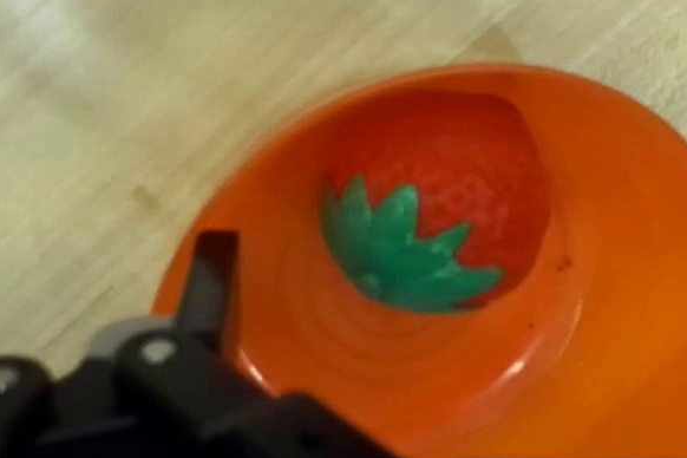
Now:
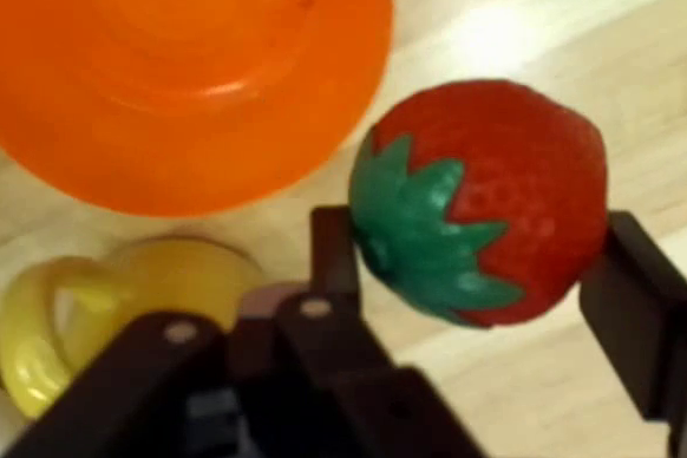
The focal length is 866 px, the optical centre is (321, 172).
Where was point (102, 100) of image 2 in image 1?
hidden
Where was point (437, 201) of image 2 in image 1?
moved
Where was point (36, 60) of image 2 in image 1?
hidden
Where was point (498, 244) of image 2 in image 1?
moved
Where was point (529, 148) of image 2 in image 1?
moved
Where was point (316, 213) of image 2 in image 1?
moved
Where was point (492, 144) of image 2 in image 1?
moved
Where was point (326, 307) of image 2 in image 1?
on the gripper
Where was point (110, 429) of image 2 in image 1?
on the gripper
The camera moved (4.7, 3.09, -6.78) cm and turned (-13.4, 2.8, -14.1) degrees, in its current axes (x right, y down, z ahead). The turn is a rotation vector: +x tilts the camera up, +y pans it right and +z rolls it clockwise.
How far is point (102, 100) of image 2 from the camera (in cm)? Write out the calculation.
In image 1: hidden, so can't triangulate
Depth by eye ≈ 27.9 cm
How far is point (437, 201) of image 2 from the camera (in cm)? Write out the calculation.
In image 1: it moved, so can't triangulate
Depth by eye ≈ 14.5 cm
